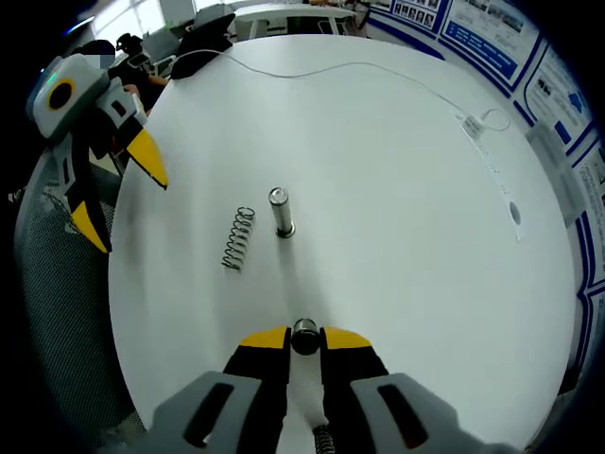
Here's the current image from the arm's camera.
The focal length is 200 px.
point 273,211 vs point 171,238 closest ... point 273,211
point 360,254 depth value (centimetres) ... 16.4
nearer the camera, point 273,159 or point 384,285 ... point 384,285
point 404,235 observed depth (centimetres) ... 17.1
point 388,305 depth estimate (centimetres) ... 15.0
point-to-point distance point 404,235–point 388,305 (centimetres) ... 6.7
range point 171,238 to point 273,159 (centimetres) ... 13.1
